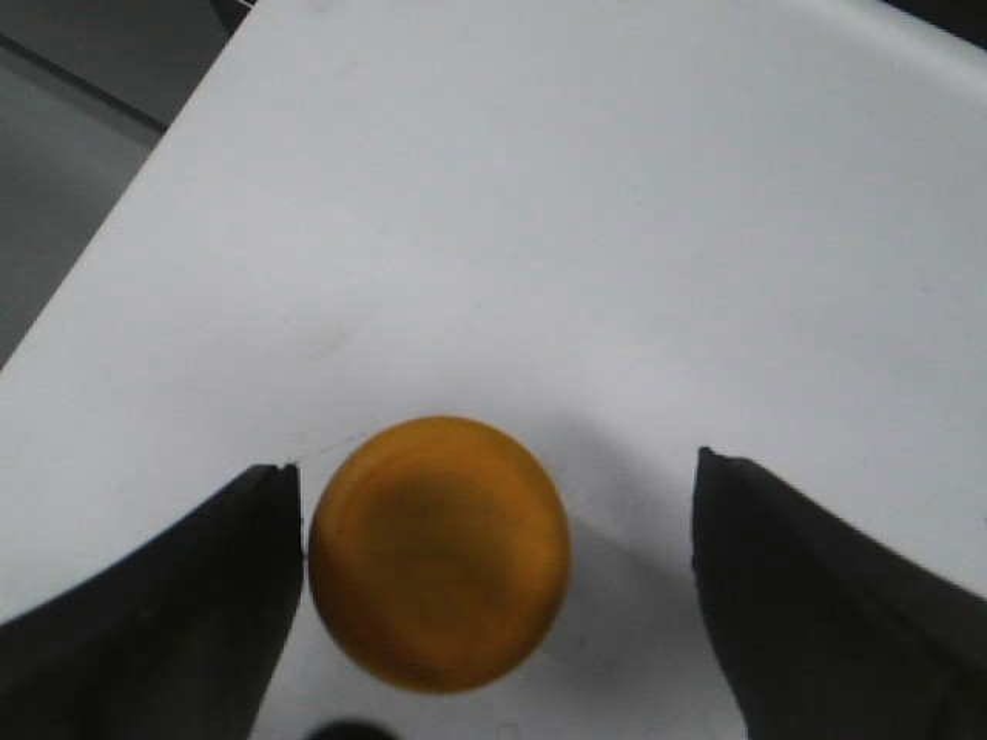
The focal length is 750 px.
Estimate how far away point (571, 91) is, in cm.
20.8
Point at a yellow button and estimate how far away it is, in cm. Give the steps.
Position in the image: (440, 538)
Edges: (438, 417), (438, 691)
Span in pixels = 691 - 417 = 274 px
True span: about 3.8 cm
Depth = focal length * true span / span in pixels = 750 * 3.8 / 274 = 10.4 cm
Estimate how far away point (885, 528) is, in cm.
18.4
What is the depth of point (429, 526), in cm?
10.9
